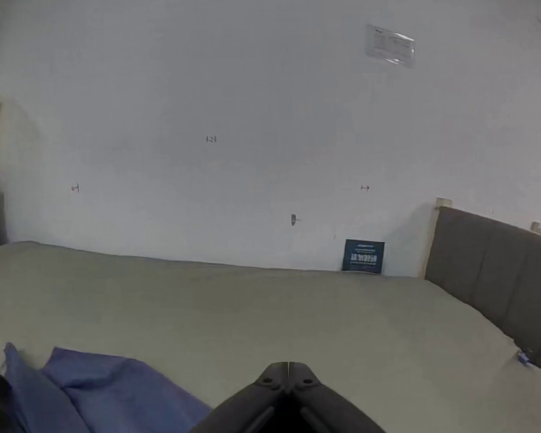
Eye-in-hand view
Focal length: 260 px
3D distance between the surface at (x=493, y=111) and the surface at (x=276, y=246): 126.0 cm
range the surface at (x=506, y=325) to the surface at (x=479, y=111): 100.2 cm
shallower of the surface at (x=482, y=184) and the surface at (x=506, y=325): the surface at (x=506, y=325)
direct distance the surface at (x=482, y=184)–the surface at (x=456, y=87): 48.3 cm
depth reading for the surface at (x=479, y=111): 92.3 cm
the surface at (x=276, y=246) depth from viewpoint: 102.2 cm
sensor-to-surface at (x=493, y=111) distance: 91.8 cm
